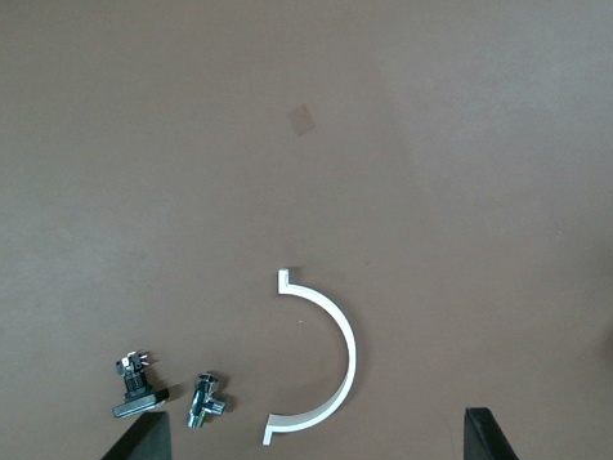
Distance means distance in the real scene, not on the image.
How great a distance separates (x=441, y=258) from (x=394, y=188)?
0.094 m

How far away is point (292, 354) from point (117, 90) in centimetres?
35.8

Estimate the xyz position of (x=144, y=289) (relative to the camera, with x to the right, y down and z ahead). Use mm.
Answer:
(-183, 68, 585)

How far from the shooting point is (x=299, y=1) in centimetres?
56.0

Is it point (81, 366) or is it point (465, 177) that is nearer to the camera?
point (465, 177)

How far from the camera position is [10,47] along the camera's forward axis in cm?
59.5

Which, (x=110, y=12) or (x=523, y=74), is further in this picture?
(x=110, y=12)

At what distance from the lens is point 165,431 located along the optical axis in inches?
6.00

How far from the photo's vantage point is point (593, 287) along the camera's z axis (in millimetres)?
533

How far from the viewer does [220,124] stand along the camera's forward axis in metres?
0.572

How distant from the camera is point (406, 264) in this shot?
55.4 centimetres

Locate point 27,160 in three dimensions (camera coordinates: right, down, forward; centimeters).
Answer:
(-31.6, -7.9, 59.6)

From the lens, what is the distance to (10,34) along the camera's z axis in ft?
1.949

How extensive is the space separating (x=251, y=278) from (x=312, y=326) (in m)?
0.087

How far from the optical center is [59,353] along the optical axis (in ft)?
1.959

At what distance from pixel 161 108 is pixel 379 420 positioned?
43.0 cm

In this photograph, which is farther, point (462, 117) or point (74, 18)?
point (74, 18)

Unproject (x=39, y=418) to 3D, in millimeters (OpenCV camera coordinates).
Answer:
(-307, 217, 601)

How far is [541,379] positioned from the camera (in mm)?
540

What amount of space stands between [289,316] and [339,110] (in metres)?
0.239

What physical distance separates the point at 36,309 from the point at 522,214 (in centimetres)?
56.4
